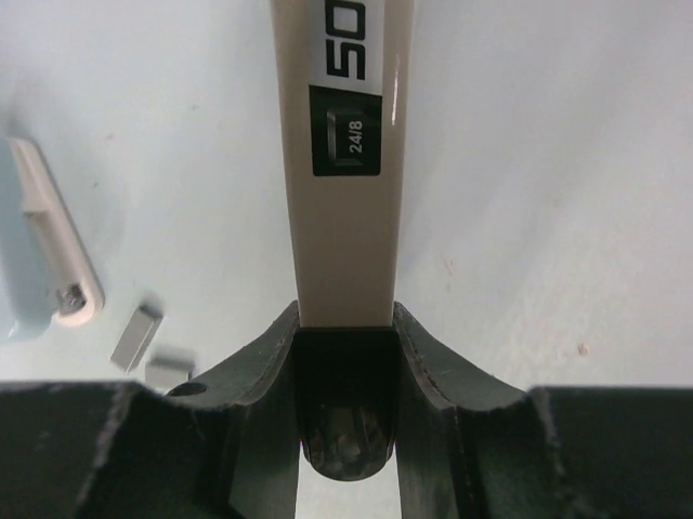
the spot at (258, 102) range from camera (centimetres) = 20
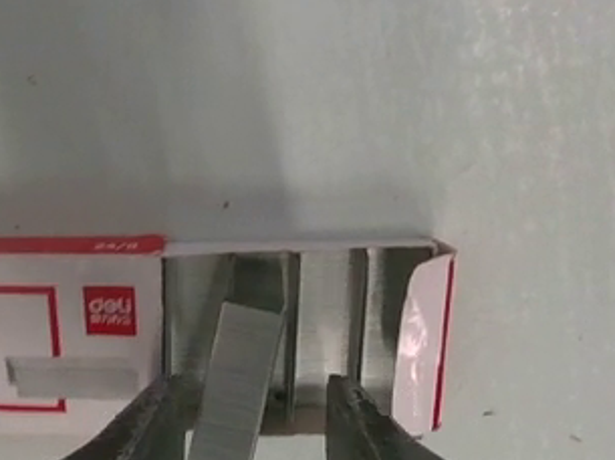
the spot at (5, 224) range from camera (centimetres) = 15
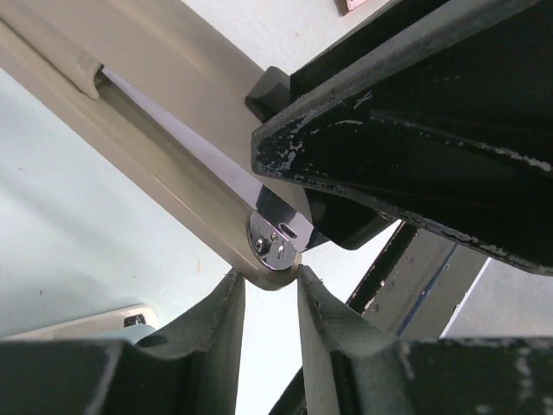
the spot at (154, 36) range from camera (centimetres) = 8
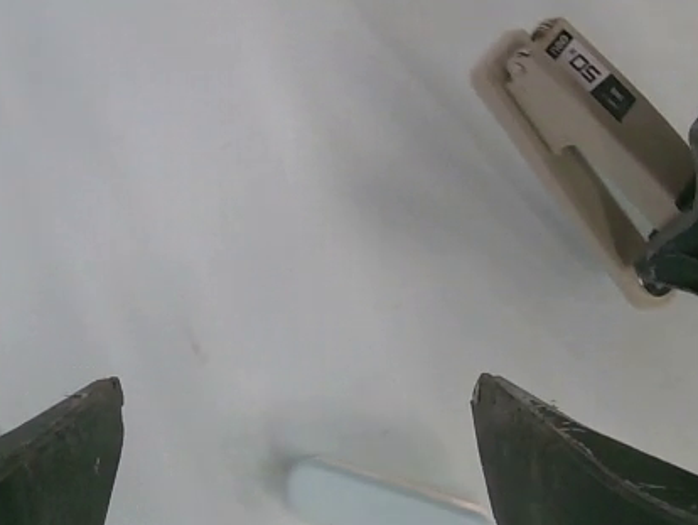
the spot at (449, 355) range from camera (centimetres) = 36
